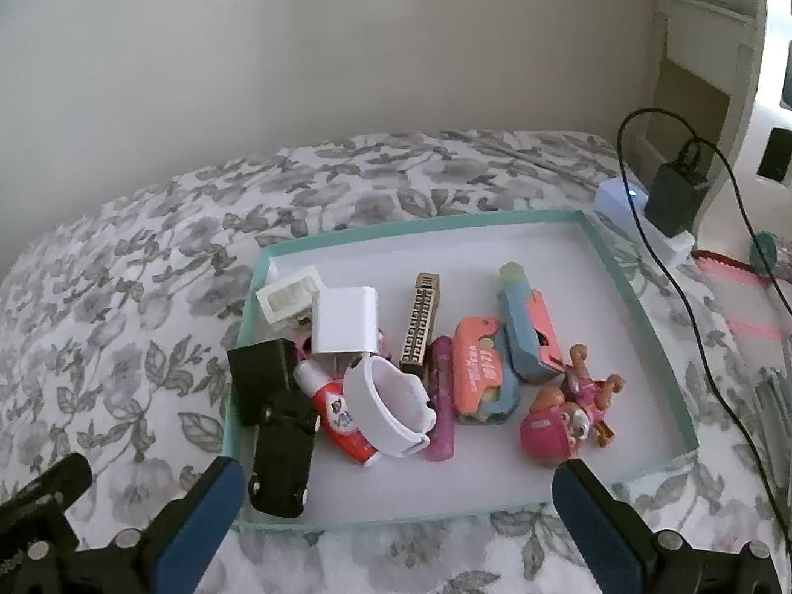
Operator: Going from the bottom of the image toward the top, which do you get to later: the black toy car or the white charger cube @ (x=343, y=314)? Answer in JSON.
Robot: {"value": "the white charger cube"}
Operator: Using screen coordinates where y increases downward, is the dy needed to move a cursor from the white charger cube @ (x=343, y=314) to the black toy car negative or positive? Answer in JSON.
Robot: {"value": "positive"}
